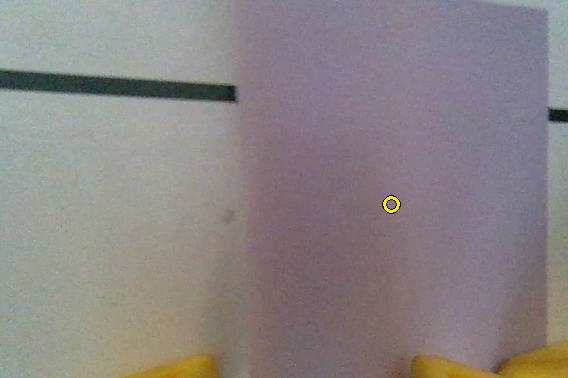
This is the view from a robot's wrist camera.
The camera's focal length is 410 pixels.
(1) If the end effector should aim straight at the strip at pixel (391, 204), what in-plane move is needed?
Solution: 0.8 in right and 1.2 in up should do it.
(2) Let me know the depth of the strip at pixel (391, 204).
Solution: Around 4.1 in.
